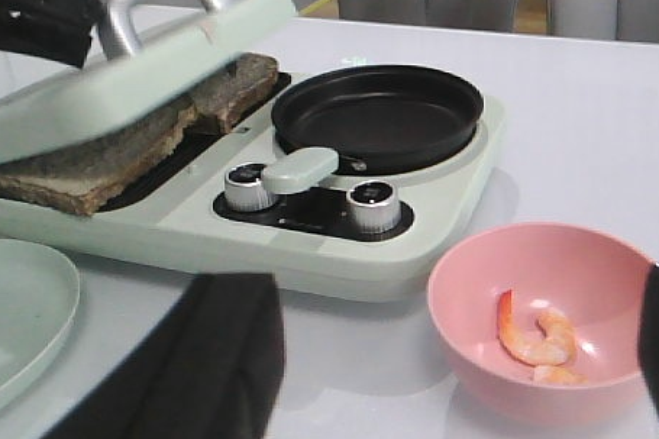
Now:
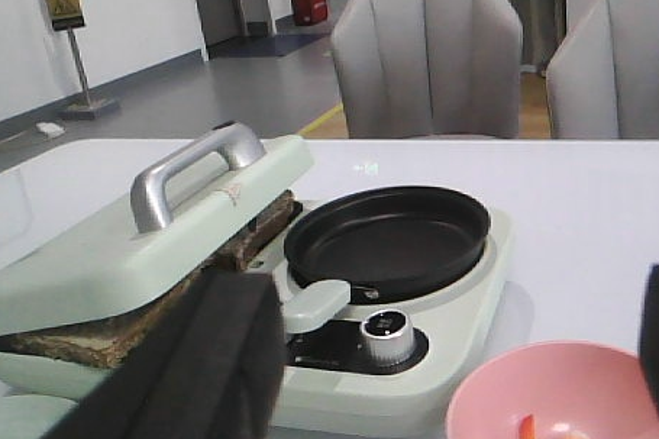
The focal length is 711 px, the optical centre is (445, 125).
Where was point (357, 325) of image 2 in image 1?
[342, 193]
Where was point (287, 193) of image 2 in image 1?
[272, 61]
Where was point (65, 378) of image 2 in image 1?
[43, 224]
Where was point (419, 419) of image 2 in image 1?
[400, 285]
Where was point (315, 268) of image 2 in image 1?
[302, 137]
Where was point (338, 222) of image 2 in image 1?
[327, 96]
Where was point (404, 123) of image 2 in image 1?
[398, 13]
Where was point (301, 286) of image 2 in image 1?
[287, 151]
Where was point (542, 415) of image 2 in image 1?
[521, 290]
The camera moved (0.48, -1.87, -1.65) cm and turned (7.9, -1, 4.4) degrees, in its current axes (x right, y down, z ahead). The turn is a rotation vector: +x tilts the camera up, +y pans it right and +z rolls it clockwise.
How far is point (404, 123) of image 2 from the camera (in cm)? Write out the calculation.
In image 1: (398, 13)
Lens distortion: small
Without the rotation = (398, 13) rotated by (-7.9, 1, -4.4) degrees = (406, 115)
Disparity in y = 115 - 123 = -8 px, too small to triangulate
Depth ≈ 192.1 cm
